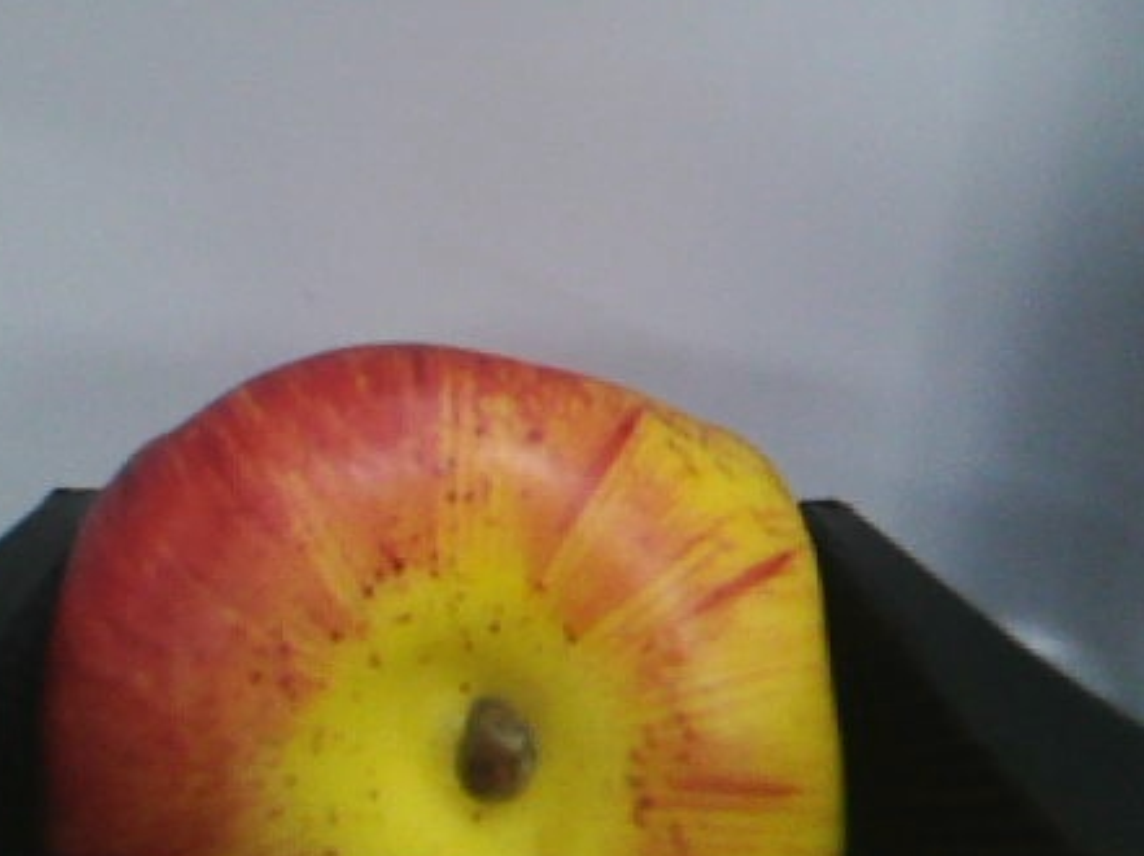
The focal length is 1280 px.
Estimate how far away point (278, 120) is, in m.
0.162
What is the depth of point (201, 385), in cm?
17.1
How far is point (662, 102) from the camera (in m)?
0.159
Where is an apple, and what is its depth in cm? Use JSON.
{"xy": [439, 634], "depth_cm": 8.2}
